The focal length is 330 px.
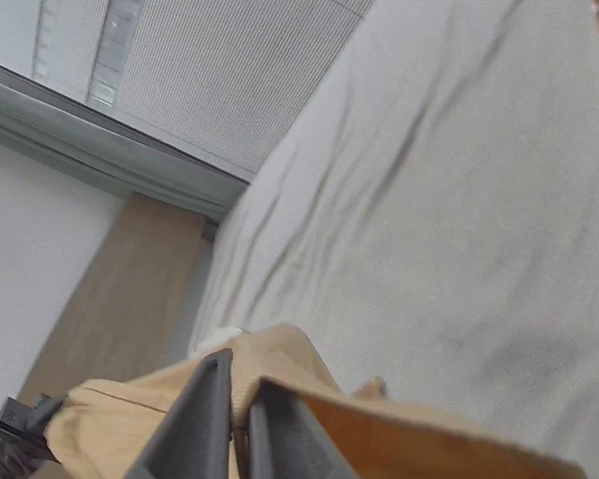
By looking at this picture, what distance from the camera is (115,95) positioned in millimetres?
1290

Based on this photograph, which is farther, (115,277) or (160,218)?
(160,218)

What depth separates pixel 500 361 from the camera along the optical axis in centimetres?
26.7

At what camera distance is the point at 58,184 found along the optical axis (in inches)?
52.20

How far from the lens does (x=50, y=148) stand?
1.257 m

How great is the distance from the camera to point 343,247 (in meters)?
0.572

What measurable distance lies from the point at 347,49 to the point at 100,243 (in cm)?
125.4

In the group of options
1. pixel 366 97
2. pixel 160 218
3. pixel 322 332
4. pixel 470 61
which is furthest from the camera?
pixel 160 218

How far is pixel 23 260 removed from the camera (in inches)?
41.43

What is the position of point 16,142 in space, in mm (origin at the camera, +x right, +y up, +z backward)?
(-1369, 429, -1222)

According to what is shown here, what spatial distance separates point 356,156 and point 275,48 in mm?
790

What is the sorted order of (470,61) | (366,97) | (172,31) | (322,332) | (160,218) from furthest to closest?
(160,218), (172,31), (366,97), (322,332), (470,61)

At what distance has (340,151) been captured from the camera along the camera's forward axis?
0.727 meters

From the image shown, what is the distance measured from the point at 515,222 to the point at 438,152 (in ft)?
0.549

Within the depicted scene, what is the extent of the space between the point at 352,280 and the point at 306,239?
0.217 metres

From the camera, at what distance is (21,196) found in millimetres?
1173

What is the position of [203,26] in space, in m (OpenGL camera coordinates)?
(-0.348, 0.815, -1.086)

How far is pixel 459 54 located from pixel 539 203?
0.293m

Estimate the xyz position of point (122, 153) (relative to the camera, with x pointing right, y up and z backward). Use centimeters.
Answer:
(-77.3, 36.6, -130.6)

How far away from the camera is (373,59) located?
2.444 ft

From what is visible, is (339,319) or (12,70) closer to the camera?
(339,319)

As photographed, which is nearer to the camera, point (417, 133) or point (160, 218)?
point (417, 133)

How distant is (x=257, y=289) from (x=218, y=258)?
610 millimetres
